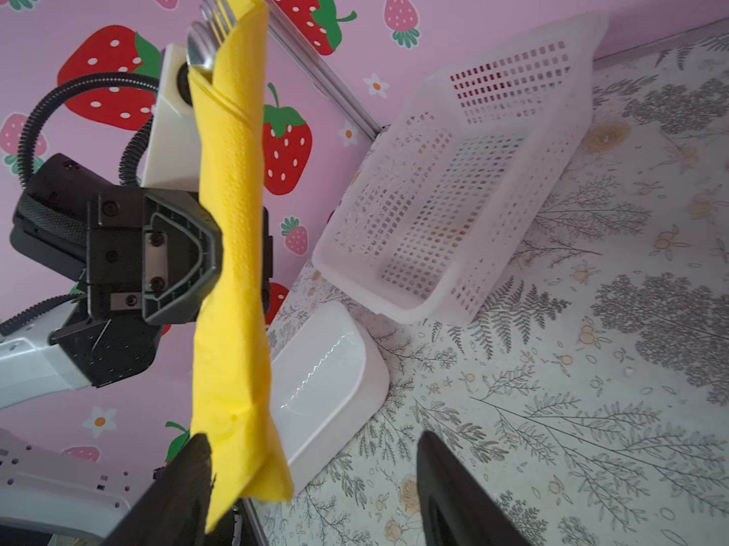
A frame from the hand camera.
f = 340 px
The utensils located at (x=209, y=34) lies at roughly 119 mm from the camera.
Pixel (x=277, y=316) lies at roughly 723 mm from the camera.
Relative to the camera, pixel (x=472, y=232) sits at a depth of 328 mm.
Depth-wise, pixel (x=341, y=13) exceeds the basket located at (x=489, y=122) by 84 mm.
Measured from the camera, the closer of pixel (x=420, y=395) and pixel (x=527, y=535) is pixel (x=527, y=535).
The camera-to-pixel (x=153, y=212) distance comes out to 156 mm.
